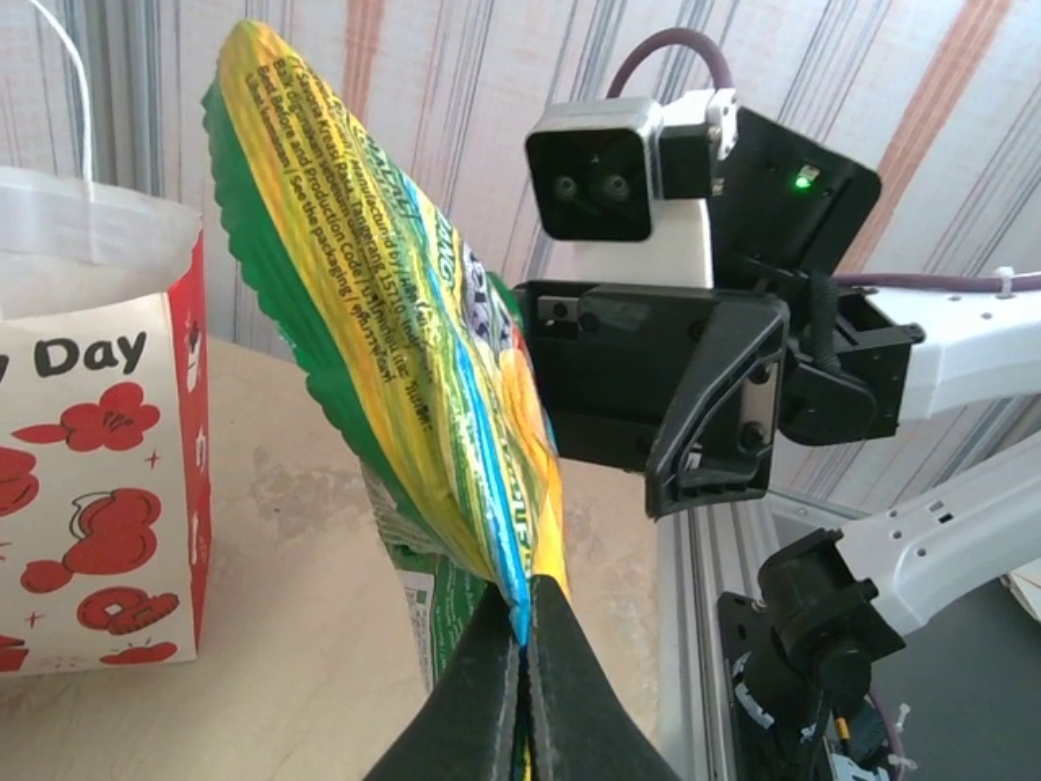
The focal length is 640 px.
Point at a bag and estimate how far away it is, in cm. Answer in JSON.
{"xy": [100, 383], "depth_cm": 27.8}
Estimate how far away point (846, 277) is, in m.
0.345
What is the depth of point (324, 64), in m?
0.629
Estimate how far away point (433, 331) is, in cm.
7.9
